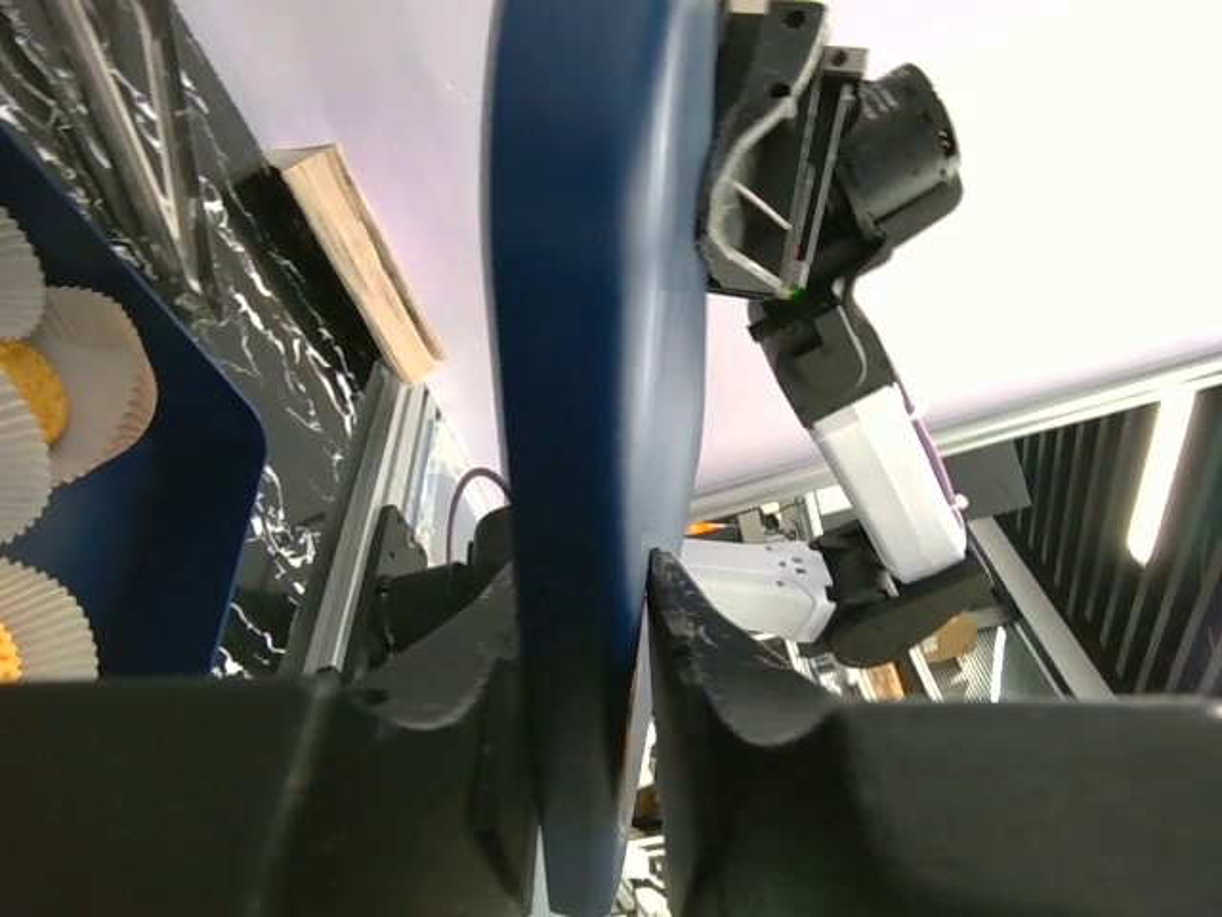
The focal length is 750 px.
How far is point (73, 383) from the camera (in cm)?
29.1
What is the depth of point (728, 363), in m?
0.817
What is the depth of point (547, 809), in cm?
9.7
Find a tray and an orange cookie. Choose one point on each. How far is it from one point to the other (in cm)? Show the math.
Tray: at (142, 535), depth ≈ 34.1 cm
Orange cookie: at (27, 367), depth ≈ 28.4 cm
Offset in the image plane ≈ 7.1 cm
Depth offset = 34.1 - 28.4 = 5.7 cm
Straight-line distance = √(offset in the image plane² + depth offset²) = √(7.1² + 5.7²) = 9.1 cm
